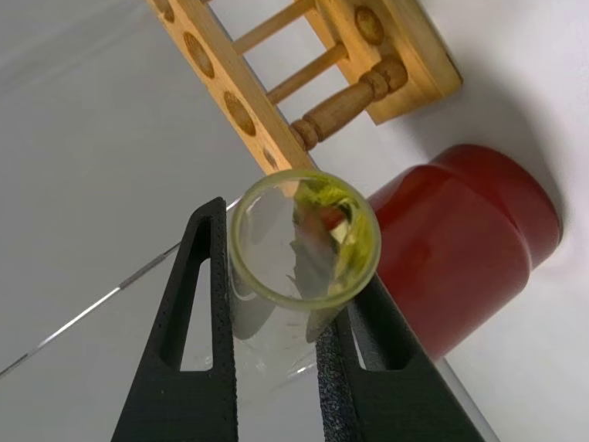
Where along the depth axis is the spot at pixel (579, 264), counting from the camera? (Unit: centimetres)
24.7 centimetres

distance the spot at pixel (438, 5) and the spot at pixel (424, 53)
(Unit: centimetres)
1.9 centimetres

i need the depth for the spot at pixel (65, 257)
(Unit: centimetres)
37.8 centimetres

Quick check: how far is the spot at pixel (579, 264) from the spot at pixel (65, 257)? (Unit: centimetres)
34.0 centimetres

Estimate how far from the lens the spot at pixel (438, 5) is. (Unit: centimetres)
21.6 centimetres

